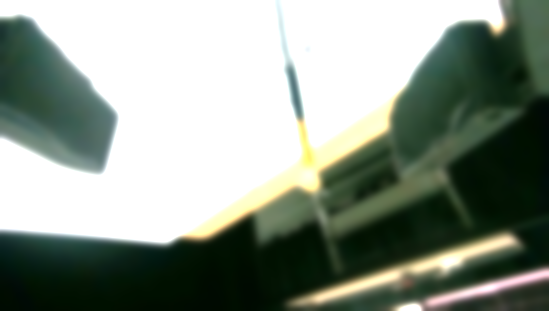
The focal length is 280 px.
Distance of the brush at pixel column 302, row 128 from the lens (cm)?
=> 20.8 centimetres
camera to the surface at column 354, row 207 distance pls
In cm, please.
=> 181.3 centimetres
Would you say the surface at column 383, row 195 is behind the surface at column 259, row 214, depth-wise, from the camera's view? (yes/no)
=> no
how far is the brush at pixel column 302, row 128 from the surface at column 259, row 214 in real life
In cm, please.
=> 208.6 centimetres
